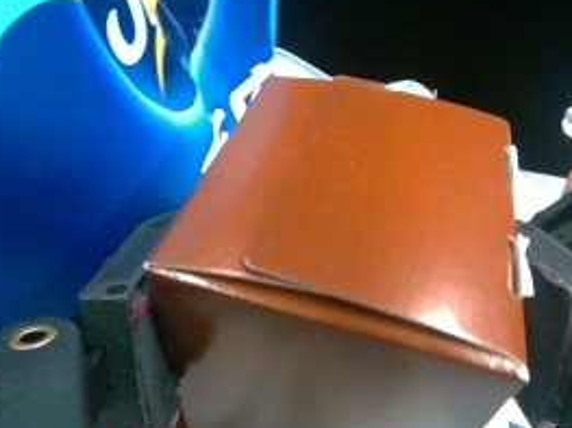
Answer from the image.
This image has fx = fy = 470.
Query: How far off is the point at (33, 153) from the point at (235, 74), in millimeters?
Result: 87 mm
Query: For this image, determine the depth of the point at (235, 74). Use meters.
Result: 0.150 m
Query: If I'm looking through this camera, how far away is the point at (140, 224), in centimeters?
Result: 9.1 cm
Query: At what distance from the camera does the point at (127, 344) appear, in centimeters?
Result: 6.7 cm
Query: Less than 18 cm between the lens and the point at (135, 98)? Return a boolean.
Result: True
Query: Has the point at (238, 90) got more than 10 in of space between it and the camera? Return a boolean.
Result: False
